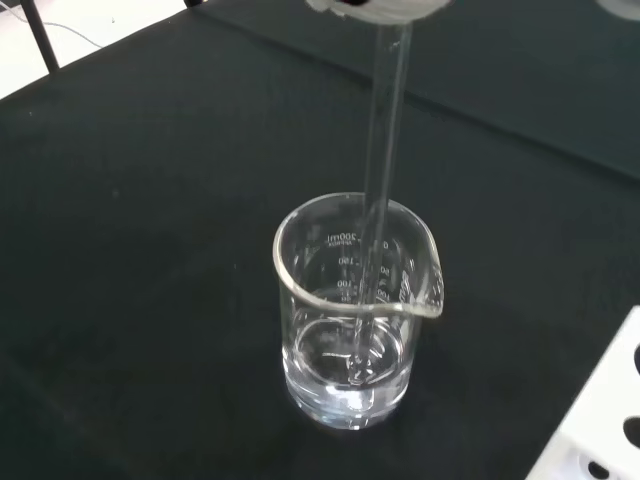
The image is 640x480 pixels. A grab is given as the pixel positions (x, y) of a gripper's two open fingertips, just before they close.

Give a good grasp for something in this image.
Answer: [[252, 284], [456, 301]]

